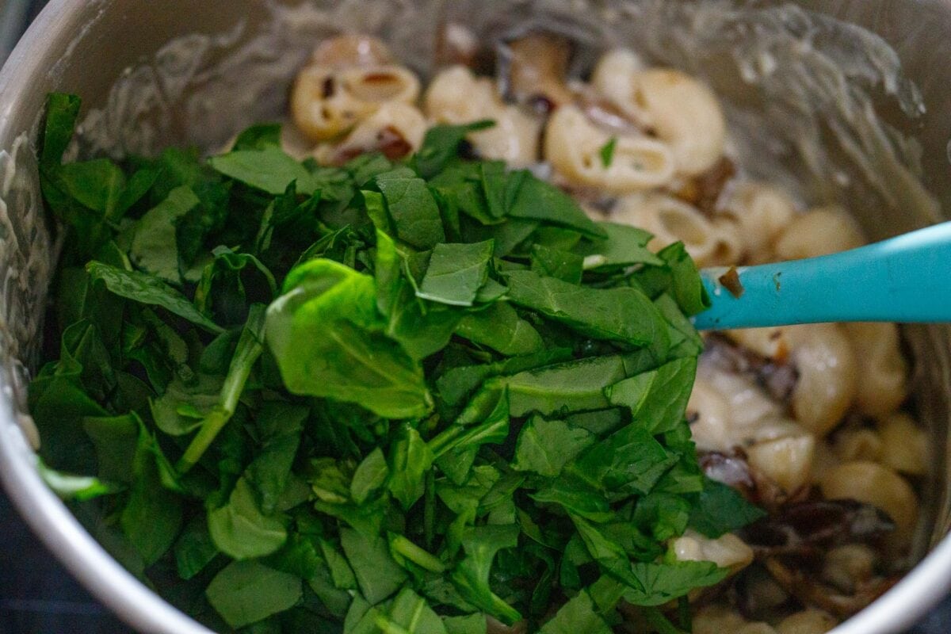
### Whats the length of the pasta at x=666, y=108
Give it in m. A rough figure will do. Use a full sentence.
Based on the photo, the length of the pasta at x=666, y=108 is estimated at 0.04 m.

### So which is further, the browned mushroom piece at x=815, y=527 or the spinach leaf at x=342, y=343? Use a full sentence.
Between the browned mushroom piece at x=815, y=527 and the spinach leaf at x=342, y=343, the more distant from the lens is the browned mushroom piece.

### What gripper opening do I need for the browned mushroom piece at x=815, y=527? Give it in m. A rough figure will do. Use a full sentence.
In reality, the browned mushroom piece at x=815, y=527 is 0.01 m wide.

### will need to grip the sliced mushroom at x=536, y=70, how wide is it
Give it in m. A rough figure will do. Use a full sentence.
The sliced mushroom at x=536, y=70 has a width of 0.02 m.

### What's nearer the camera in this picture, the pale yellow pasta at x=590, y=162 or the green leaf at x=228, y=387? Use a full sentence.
Comparing the pale yellow pasta at x=590, y=162 with the green leaf at x=228, y=387, the nearer to the camera is the green leaf.

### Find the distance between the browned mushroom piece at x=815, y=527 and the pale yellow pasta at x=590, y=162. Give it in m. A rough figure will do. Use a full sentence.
The straight-line distance between the browned mushroom piece at x=815, y=527 and the pale yellow pasta at x=590, y=162 is 0.10 m.

